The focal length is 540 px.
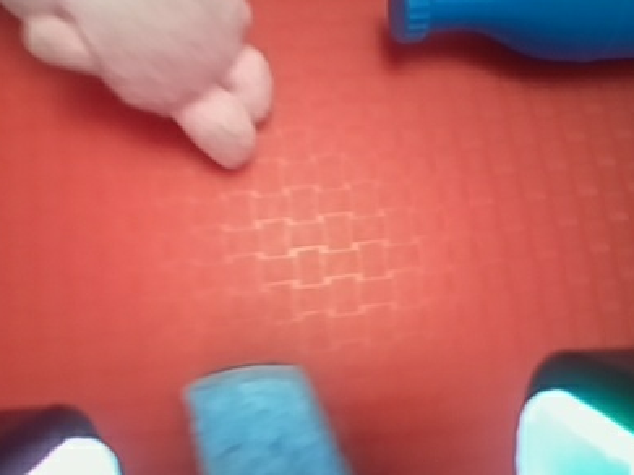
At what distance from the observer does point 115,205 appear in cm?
13.9

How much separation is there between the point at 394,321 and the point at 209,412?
0.054 m

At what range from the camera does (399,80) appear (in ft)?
0.506

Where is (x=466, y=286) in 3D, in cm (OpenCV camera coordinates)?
(4.0, 1.3, 14.4)

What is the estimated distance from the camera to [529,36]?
0.142 m

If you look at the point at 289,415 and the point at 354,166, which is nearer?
the point at 289,415

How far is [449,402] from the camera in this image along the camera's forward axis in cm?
13.7

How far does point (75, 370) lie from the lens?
0.130m

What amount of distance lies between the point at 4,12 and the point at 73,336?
0.094 m

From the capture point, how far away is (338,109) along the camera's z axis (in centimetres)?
15.1

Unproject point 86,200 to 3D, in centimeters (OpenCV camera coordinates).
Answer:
(-6.0, -1.0, 13.8)

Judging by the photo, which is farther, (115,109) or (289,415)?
(115,109)

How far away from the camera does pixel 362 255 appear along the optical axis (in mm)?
143

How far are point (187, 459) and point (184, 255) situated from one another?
51mm

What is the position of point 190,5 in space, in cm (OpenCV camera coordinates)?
(-2.8, -5.1, 11.7)

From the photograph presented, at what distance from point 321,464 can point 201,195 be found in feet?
0.241

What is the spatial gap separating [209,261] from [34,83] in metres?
0.069

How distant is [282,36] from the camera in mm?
153

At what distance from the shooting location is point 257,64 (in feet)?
0.438

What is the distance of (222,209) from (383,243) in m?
0.044
